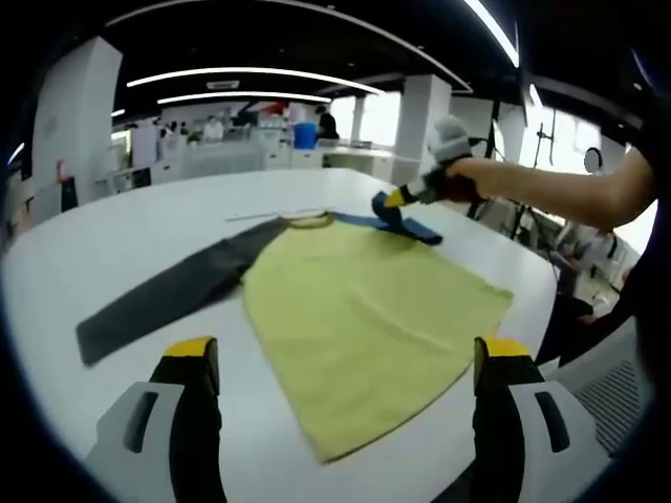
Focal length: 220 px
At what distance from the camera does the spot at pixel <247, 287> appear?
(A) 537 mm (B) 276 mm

(B)

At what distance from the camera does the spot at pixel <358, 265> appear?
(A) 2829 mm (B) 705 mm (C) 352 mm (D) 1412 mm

(C)

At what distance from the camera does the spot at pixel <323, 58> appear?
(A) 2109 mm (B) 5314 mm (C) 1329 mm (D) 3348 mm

(D)

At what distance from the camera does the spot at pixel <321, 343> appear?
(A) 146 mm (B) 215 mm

(B)

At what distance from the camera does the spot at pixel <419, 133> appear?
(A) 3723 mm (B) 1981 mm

(A)

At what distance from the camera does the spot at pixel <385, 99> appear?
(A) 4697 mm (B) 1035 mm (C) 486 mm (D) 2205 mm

(A)

